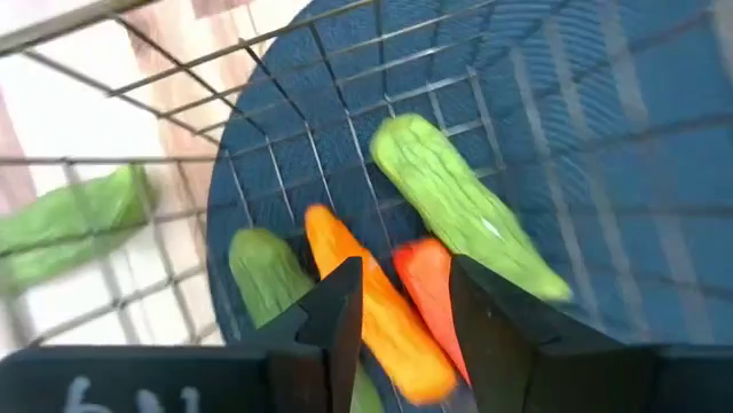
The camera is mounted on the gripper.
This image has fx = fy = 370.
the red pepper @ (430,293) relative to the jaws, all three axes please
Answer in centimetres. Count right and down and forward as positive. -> [2.0, 5.7, 7.6]
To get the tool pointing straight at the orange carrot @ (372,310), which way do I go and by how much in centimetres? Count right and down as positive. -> [-1.0, 6.8]
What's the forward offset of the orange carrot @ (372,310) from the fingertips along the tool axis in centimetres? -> 7.5
